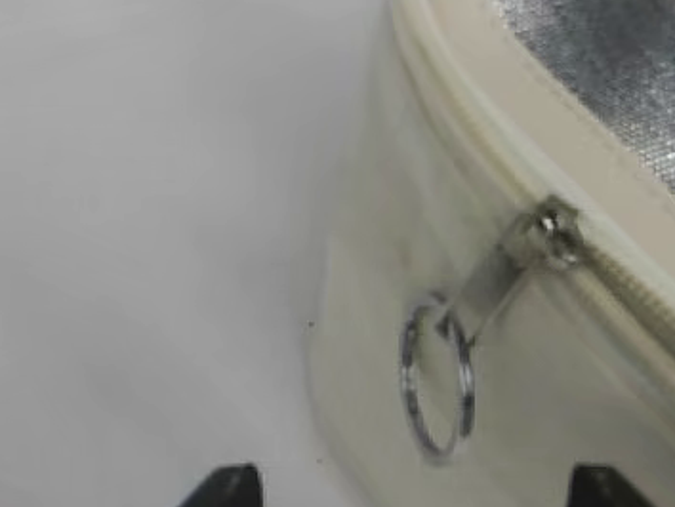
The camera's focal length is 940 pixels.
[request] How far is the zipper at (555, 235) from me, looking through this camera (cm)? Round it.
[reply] 14 centimeters
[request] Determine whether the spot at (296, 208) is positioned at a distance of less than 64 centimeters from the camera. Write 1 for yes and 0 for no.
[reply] 1
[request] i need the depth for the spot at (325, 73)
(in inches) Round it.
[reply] 14 inches
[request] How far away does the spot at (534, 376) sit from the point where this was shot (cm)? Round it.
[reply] 16 centimeters
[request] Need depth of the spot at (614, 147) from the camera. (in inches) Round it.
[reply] 6 inches
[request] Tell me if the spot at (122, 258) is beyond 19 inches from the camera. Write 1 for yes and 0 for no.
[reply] 0
